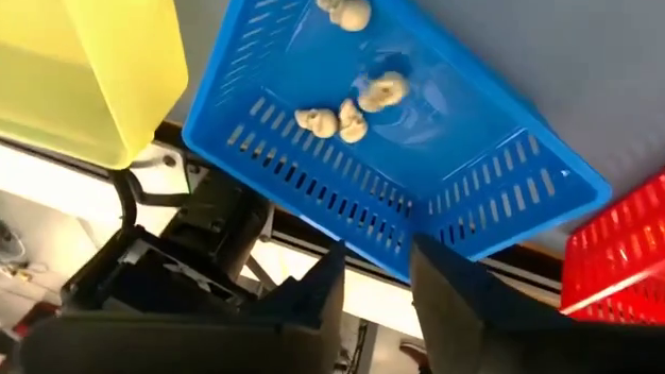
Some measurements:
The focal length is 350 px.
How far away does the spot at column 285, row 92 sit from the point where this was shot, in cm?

19.6 cm

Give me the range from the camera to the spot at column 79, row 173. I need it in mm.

314 mm

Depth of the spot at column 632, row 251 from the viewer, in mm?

163 mm

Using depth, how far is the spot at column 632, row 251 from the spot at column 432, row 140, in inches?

4.3 in

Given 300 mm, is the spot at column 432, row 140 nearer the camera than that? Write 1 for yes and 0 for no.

1

